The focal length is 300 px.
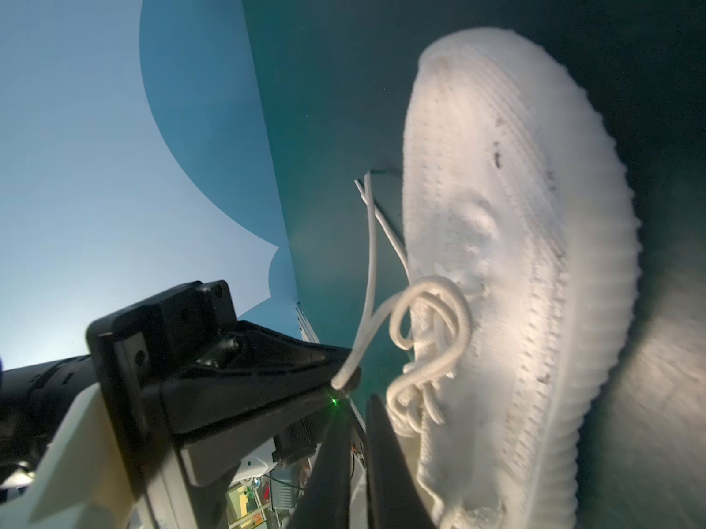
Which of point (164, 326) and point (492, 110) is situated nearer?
point (492, 110)

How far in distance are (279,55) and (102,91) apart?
36.0 centimetres

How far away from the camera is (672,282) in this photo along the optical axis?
9.2cm

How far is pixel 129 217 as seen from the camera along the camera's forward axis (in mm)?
586

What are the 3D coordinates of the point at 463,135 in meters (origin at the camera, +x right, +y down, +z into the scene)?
(0.043, -0.047, 0.112)

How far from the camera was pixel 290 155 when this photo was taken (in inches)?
18.52

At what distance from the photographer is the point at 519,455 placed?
13.0 cm

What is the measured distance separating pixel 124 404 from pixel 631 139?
20.2cm

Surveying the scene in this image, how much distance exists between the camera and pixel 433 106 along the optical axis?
4.70 inches

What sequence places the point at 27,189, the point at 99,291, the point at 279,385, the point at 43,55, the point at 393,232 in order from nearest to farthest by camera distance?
the point at 279,385 < the point at 393,232 < the point at 43,55 < the point at 27,189 < the point at 99,291

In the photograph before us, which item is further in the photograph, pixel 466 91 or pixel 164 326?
pixel 164 326

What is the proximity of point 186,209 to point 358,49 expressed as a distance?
1.780 ft

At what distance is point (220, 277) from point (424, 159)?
66.0cm

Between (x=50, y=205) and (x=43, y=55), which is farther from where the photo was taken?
(x=50, y=205)

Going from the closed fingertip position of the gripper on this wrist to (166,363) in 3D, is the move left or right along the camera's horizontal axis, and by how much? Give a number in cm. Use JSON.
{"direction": "left", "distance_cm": 8.5}

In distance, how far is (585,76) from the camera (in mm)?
95

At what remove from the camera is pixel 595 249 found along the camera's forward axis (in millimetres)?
92

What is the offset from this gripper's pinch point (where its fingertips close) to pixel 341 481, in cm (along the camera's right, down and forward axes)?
(-0.2, 0.1, -3.0)

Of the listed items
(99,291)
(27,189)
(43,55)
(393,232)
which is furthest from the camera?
(99,291)

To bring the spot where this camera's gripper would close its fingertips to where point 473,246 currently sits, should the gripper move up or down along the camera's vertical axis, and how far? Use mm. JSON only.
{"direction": "up", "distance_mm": 51}

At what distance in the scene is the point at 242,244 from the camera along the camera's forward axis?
0.692 metres

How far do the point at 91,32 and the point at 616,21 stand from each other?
2.344 feet

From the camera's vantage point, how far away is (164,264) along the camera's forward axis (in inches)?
25.20

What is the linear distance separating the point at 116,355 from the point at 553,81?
18.3 centimetres

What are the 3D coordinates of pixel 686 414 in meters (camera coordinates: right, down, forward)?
(0.109, 0.046, 0.100)

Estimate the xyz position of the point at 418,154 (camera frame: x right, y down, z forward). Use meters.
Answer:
(0.030, -0.048, 0.134)

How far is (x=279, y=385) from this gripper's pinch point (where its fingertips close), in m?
0.040
